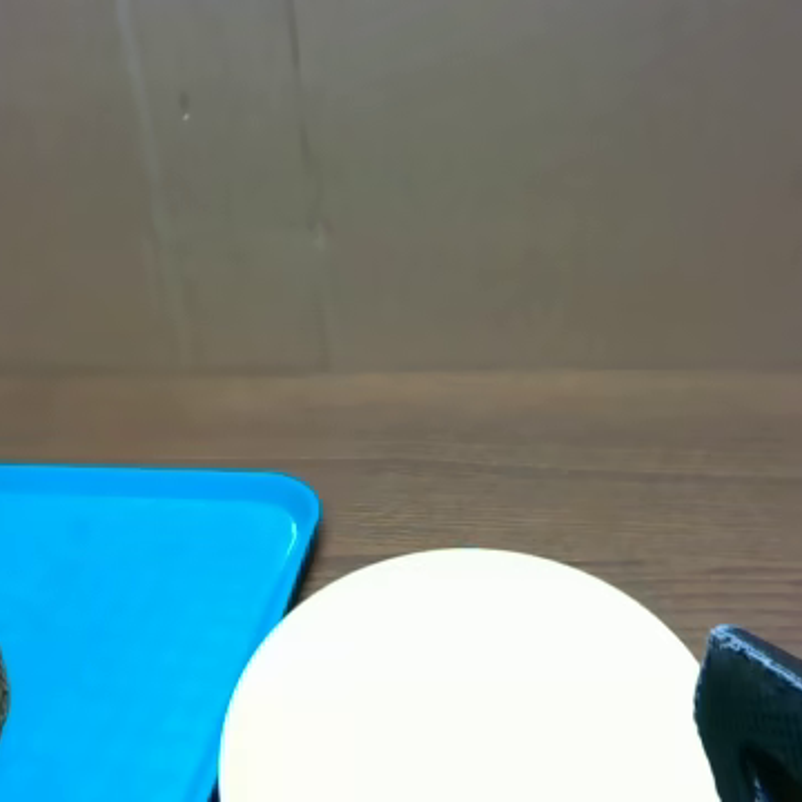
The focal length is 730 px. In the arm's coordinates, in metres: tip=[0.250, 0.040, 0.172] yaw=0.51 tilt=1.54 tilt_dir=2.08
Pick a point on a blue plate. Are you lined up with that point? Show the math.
Blue plate: pixel (123, 566)
Spot straight below the gripper: below the picture
Error right in the picture ~ -0.150 m
Error up in the picture ~ 0.262 m
Picture right, in the arm's axes = (cos(yaw), sin(yaw)) = (cos(0.51), sin(0.51)) = (0.873, 0.488)
Picture up, in the arm's axes = (-sin(yaw), cos(yaw)) = (-0.488, 0.873)
Move = error right * picture right + error up * picture up = -0.150 * (0.873, 0.488) + 0.262 * (-0.488, 0.873) = (-0.259, 0.156) m
Target = tip + move = (0.250, 0.040) + (-0.259, 0.156) = (-0.009, 0.196) m
Length of the move = sqrt((-0.259)**2 + 0.156**2) = 0.302 m
Lined up (within 0.02 m)? 0.302 >= 0.02, so no
